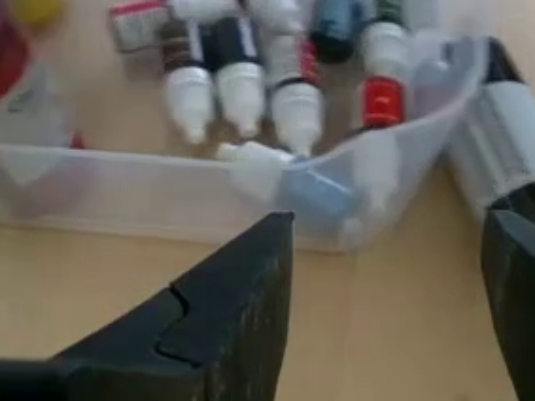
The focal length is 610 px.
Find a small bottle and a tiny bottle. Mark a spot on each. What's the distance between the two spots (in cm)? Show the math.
Small bottle: pixel (189, 80), depth: about 21.5 cm
Tiny bottle: pixel (241, 72), depth: about 21.8 cm
Gap in the image plane: about 1.8 cm
Depth gap = 21.8 - 21.5 = 0.3 cm
Total distance = sqrt(gap in the image plane^2 + depth gap^2) = sqrt(1.8^2 + 0.3^2) = 1.8 cm
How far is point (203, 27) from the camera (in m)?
0.233
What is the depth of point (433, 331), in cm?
18.5
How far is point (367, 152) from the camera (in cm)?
14.9
